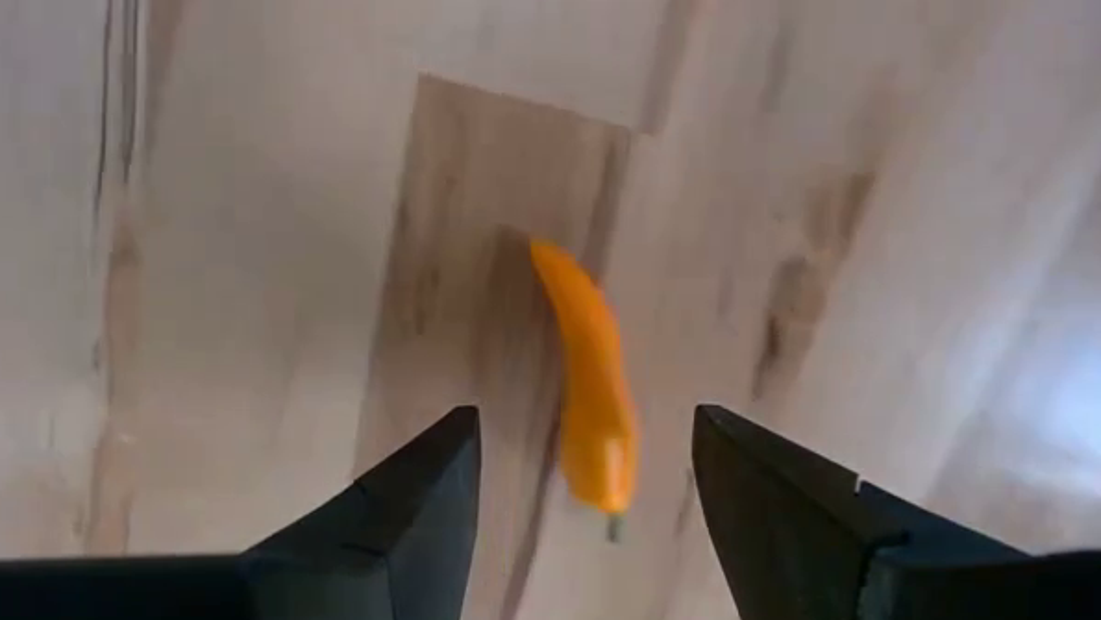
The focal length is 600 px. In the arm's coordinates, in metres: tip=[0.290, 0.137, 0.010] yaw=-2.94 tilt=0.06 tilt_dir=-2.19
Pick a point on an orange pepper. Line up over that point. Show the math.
Orange pepper: at (585, 376)
Going straight down, the gripper lands at: (592, 396)
Error right in the image: about -0.001 m
Error up in the image: about 0.003 m
Image right, in the arm's axes = (cos(yaw), sin(yaw)) = (cos(-2.94), sin(-2.94)) = (-0.980, -0.200)
Image up, in the arm's axes = (-sin(yaw), cos(yaw)) = (0.200, -0.980)
Move = error right * image right + error up * image up = -0.001 * (-0.980, -0.200) + 0.003 * (0.200, -0.980) = (0.002, -0.003) m
New position = tip + move = (0.290, 0.137) + (0.002, -0.003) = (0.292, 0.134) m
Distance to move = sqrt(0.002^2 + (-0.003)^2) = 0.004 m
Lined up to begin with (within 0.02 m)? 0.004 < 0.02, so yes
